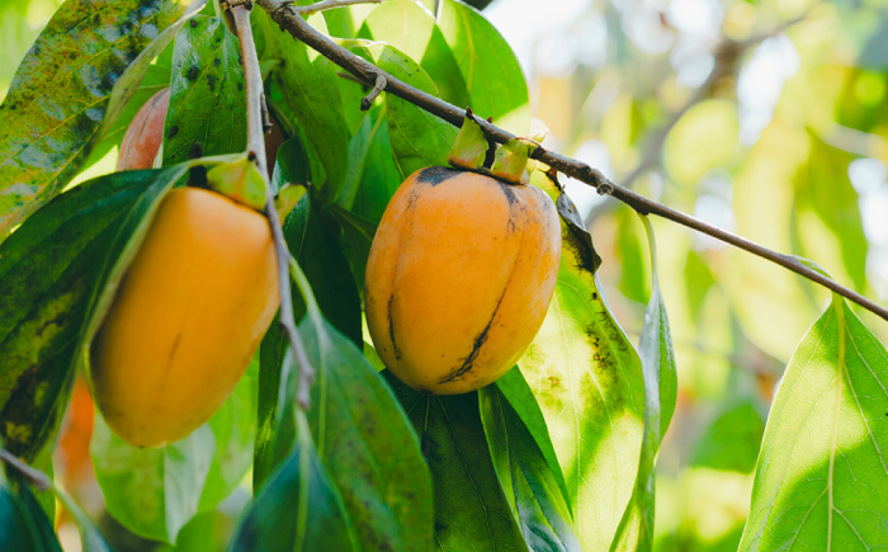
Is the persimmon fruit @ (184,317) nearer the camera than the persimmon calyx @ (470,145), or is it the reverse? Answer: persimmon fruit
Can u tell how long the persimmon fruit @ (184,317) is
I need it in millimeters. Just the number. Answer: 79
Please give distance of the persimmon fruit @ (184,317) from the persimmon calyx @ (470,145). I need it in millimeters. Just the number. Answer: 127
